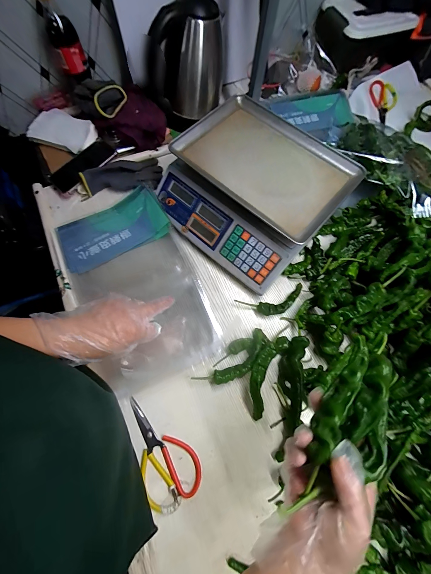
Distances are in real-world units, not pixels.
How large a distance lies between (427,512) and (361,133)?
0.73m

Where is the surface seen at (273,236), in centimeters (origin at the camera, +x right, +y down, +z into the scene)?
(11.1, -9.7, 44.8)

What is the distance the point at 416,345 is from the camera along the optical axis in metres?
0.39

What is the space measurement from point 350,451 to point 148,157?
0.70 metres

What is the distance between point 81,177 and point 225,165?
34.1 cm

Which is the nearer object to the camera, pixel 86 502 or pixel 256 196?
pixel 86 502

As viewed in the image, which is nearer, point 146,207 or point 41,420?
point 41,420

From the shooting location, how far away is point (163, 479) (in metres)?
0.39

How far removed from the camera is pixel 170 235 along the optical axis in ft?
1.75

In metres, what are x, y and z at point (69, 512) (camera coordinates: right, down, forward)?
(-0.120, 0.185, 0.193)

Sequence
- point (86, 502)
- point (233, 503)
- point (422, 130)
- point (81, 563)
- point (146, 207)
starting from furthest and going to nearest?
point (422, 130)
point (146, 207)
point (233, 503)
point (86, 502)
point (81, 563)

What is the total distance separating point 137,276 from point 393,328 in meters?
0.49

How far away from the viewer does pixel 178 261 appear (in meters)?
0.52

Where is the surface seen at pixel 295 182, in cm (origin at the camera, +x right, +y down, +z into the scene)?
(15.9, -20.7, 46.8)

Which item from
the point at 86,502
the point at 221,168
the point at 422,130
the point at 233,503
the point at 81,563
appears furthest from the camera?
the point at 422,130

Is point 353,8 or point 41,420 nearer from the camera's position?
point 41,420

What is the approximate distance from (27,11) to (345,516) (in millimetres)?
1016

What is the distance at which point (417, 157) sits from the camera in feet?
1.73

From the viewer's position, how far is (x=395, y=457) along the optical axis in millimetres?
354

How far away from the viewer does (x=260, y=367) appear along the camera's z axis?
1.336ft

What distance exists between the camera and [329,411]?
0.781 feet

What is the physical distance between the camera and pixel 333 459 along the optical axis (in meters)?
0.22

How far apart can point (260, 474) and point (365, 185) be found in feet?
2.27
